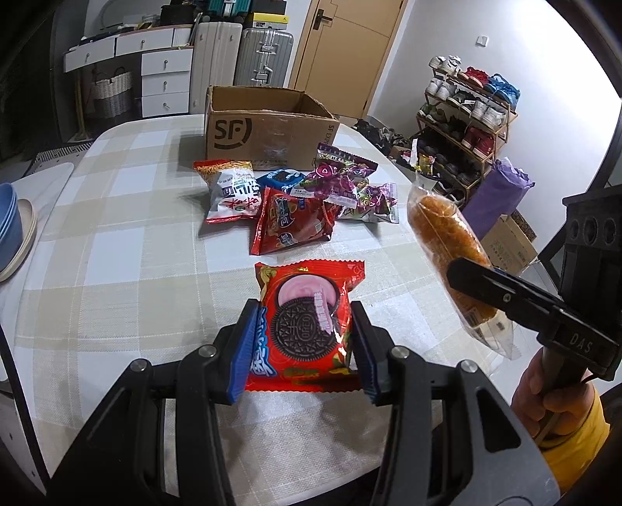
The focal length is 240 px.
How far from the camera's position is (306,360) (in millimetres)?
92

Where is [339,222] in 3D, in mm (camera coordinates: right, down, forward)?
(51, -32, 344)

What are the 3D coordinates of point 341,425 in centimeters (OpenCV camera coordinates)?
(3.3, 15.8, 16.3)

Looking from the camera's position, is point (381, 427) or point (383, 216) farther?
point (383, 216)

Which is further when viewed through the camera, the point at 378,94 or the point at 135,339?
the point at 378,94

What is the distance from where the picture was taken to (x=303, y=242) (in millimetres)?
299

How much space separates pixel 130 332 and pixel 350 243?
28.5cm

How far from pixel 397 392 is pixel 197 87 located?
1.867 meters

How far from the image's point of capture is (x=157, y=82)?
1.117 metres

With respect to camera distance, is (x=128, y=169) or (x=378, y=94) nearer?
(x=128, y=169)

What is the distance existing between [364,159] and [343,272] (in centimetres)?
24.2

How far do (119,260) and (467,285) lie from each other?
323 mm

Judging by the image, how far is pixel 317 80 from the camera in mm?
2052

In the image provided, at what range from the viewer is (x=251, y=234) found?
287mm

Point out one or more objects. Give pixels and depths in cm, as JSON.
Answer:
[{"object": "checked tablecloth", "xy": [117, 273], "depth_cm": 20.0}, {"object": "open brown cardboard box", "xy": [268, 132], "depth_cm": 34.1}, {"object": "dark sandwich biscuit", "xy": [309, 331], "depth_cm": 10.1}]

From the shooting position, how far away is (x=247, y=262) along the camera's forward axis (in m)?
0.258

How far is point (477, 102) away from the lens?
43.05 inches

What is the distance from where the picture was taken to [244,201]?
0.898ft
